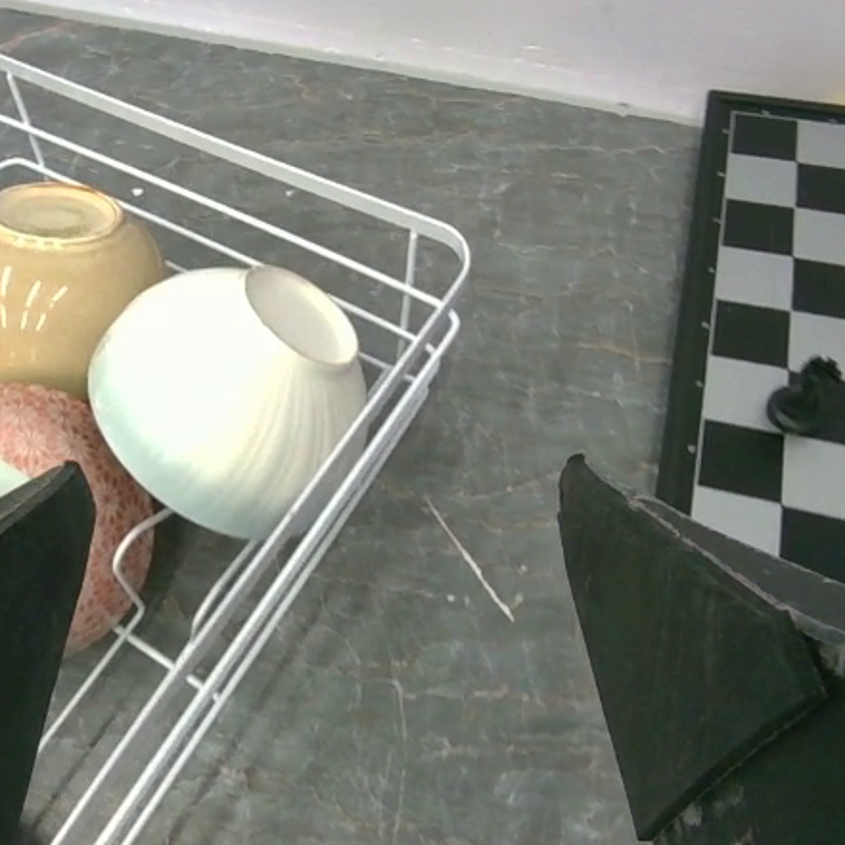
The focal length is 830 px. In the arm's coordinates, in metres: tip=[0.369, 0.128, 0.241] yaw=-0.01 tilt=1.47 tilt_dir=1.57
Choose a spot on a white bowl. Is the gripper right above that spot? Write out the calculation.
White bowl: pixel (221, 395)
Going straight down, the gripper lands at: (373, 736)
Offset right in the picture ≈ -0.046 m
Offset up in the picture ≈ 0.090 m
Picture right, in the arm's axes = (cos(yaw), sin(yaw)) = (cos(-0.01), sin(-0.01)) = (1.000, -0.010)
Picture up, in the arm's axes = (-sin(yaw), cos(yaw)) = (0.010, 1.000)
Move = offset right × picture right + offset up × picture up = -0.046 × (1.000, -0.010) + 0.090 × (0.010, 1.000) = (-0.045, 0.090) m
Goal = tip + move = (0.369, 0.128) + (-0.045, 0.090) = (0.324, 0.218) m
Length of the move = √((-0.045)² + 0.090²) = 0.101 m
Lined up (within 0.02 m)? 0.101 ≥ 0.02, so no
